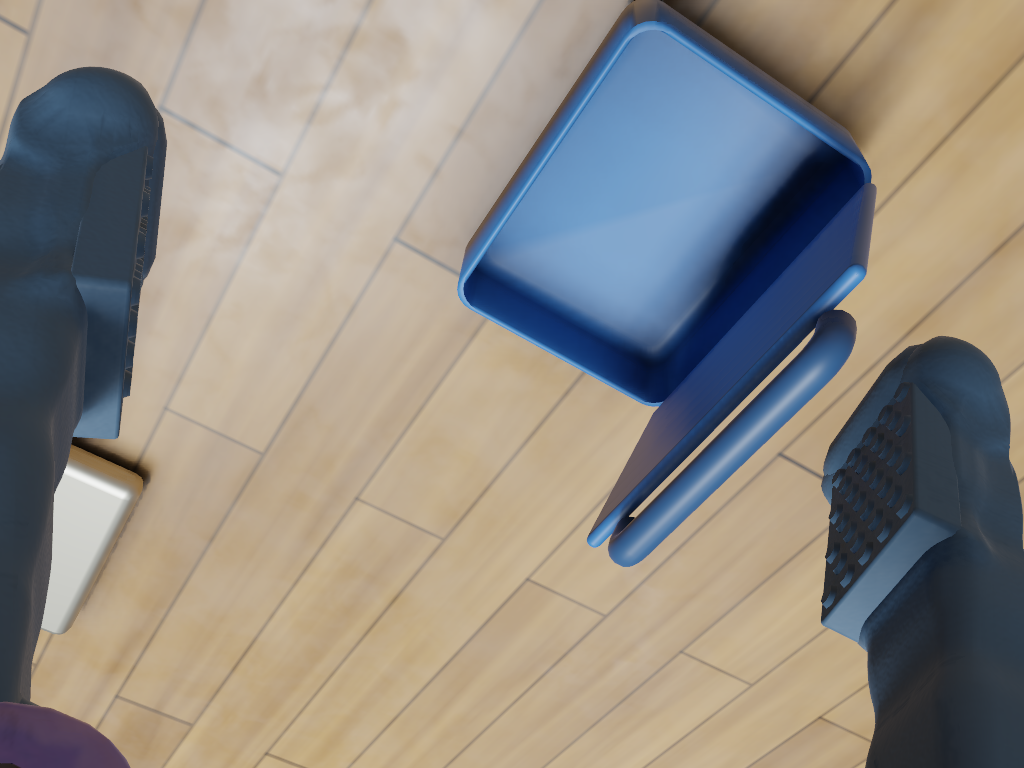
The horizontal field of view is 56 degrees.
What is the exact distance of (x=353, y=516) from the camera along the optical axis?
0.576 meters

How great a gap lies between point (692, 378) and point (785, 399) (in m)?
0.134

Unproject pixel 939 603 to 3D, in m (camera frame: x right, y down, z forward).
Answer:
(0.045, 0.023, 0.100)

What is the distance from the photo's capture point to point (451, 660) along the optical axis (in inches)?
25.67

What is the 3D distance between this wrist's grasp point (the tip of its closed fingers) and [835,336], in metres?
0.168

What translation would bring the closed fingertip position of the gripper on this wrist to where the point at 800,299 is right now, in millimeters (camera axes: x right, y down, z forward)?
(94, -15, 182)

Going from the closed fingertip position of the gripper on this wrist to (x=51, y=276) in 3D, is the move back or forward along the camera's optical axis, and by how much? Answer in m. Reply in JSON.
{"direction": "back", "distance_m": 0.045}

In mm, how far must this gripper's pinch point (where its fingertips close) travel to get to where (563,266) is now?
331

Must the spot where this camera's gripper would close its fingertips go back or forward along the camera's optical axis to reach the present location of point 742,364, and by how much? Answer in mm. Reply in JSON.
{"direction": "forward", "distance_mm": 192}

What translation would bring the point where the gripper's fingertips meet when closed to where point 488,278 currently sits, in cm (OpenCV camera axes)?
(-1.4, -3.8, 32.6)

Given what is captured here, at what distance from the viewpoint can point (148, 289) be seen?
48.9 cm

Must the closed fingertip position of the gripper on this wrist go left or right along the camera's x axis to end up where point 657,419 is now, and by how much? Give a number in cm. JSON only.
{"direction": "right", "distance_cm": 6.2}

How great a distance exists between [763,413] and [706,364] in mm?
123

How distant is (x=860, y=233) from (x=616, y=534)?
131 mm

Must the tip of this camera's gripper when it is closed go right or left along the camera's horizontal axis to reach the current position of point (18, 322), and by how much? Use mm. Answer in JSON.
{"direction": "left", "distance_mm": 47}

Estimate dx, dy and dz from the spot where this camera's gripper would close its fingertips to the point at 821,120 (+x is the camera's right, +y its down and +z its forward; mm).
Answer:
(125, -96, 257)

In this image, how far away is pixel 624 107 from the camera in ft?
1.359

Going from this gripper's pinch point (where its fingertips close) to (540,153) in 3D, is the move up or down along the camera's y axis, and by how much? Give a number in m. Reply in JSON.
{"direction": "up", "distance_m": 0.084}

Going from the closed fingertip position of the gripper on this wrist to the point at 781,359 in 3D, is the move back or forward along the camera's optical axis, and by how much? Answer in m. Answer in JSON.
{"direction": "forward", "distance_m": 0.168}

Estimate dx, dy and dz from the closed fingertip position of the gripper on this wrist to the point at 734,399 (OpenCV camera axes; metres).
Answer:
(0.071, 0.018, 0.178)
